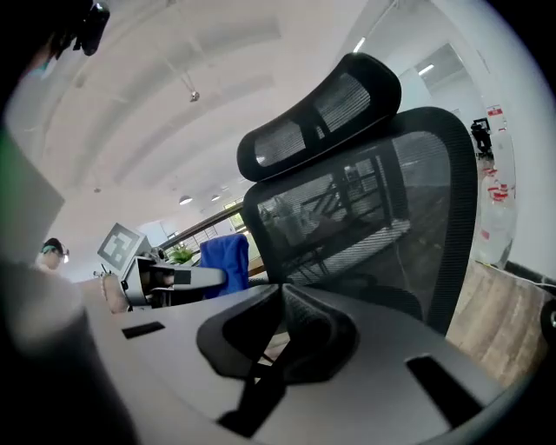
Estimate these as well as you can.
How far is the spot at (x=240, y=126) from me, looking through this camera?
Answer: Around 359.4 cm.
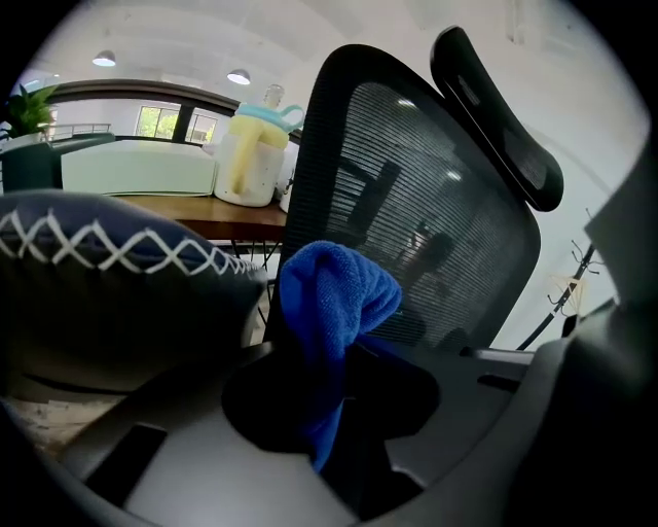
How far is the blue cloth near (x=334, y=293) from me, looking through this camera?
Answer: Around 8.1 cm.
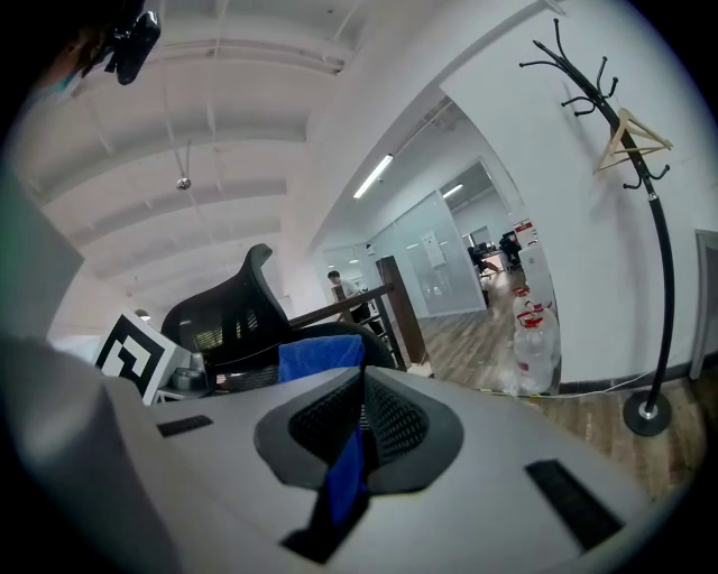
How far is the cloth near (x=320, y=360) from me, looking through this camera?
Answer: Around 15.4 cm.
